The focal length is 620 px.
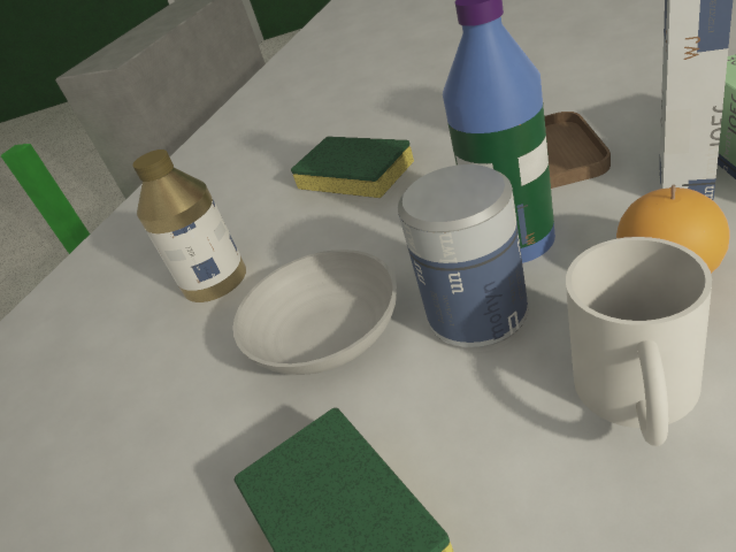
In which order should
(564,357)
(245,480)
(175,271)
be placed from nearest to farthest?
(245,480) < (564,357) < (175,271)

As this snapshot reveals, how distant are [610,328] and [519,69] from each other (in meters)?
0.19

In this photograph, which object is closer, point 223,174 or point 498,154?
point 498,154

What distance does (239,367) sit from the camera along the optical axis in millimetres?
485

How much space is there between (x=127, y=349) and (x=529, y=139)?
379mm

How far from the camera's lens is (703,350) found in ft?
1.09

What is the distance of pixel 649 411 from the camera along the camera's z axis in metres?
0.30

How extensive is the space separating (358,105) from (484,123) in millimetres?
436

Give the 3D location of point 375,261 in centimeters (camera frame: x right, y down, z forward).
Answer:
(0.6, -1.1, 49.0)

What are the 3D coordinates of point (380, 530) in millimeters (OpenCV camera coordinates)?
(6, 127, 306)

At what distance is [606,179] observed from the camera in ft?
1.81

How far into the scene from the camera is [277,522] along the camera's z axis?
32.5 centimetres

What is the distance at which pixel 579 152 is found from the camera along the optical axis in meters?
0.59

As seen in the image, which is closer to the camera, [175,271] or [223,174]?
[175,271]

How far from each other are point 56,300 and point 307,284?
0.972 ft

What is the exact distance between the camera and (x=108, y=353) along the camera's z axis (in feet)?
1.79

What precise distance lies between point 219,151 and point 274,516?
60.3 centimetres

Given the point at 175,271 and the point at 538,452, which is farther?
the point at 175,271

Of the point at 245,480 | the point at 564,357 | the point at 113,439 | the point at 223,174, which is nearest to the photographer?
the point at 245,480

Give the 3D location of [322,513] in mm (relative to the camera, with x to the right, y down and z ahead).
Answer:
(-24, 124, 322)

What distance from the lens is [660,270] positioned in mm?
359

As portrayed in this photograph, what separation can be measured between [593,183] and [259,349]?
327 mm

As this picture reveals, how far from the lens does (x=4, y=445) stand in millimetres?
487
